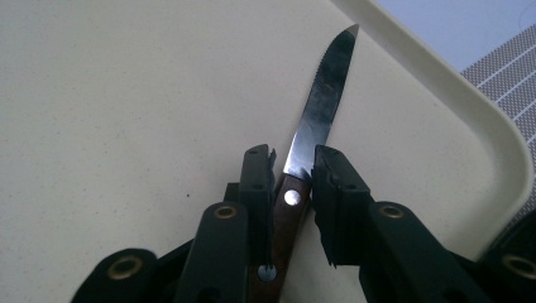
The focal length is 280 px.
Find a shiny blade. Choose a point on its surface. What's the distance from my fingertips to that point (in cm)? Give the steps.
Where the fingertips would meet: pixel (289, 167), depth ≈ 11.2 cm
Shiny blade: pixel (311, 134), depth ≈ 11.3 cm
Ahead = object depth − fingertip depth = 11.3 − 11.2 = 0.1 cm
Right of the fingertips ≈ 0.9 cm
Down from the fingertips ≈ -1.3 cm
Total distance = √(ahead² + right² + down²) = √(0.1² + 0.9² + (-1.3)²) = 1.6 cm
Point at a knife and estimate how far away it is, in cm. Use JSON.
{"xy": [267, 274], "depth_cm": 8.2}
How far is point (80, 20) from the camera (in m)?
0.137
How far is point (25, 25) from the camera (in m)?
0.132
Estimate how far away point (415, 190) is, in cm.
12.2
